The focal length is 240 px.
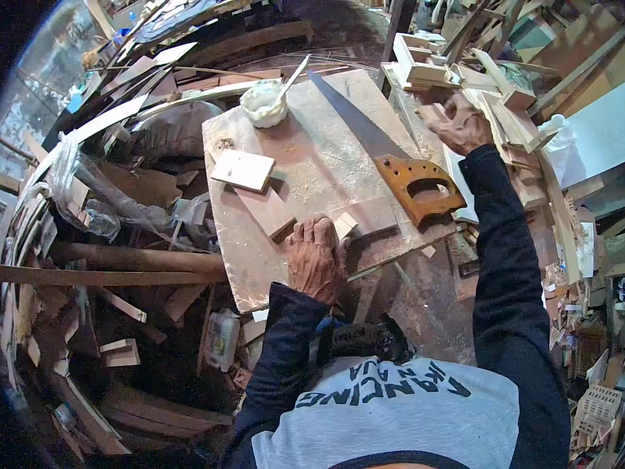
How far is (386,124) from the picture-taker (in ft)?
1.376

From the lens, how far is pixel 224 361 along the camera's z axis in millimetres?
1221

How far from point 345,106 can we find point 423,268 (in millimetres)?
1127

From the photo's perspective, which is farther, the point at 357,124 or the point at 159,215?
the point at 159,215

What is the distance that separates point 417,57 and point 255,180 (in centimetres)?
49.0

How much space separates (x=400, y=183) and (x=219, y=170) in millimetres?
314

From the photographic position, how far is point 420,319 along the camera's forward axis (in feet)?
4.064

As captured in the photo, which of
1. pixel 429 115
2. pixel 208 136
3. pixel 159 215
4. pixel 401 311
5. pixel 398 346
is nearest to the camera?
pixel 429 115

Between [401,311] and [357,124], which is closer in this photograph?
[357,124]

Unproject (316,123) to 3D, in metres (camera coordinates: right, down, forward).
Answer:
(0.004, -0.217, 0.435)

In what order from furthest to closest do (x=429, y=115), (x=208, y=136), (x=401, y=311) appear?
1. (x=401, y=311)
2. (x=208, y=136)
3. (x=429, y=115)

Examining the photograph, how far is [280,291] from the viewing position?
335 mm

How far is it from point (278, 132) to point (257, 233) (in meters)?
0.203

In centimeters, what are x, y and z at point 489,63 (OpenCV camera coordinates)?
(48.7, -51.3, 41.6)

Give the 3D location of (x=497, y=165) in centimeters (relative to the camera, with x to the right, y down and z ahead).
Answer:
(24.1, -9.6, 23.9)

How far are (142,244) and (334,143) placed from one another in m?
0.980

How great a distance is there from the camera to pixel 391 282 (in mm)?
1287

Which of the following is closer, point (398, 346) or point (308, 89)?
point (398, 346)

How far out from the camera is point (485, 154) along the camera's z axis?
24.5cm

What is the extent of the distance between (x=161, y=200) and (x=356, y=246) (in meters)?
0.976

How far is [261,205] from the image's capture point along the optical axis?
0.382 m

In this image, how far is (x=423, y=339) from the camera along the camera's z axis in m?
1.206

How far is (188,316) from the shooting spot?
1.134 meters
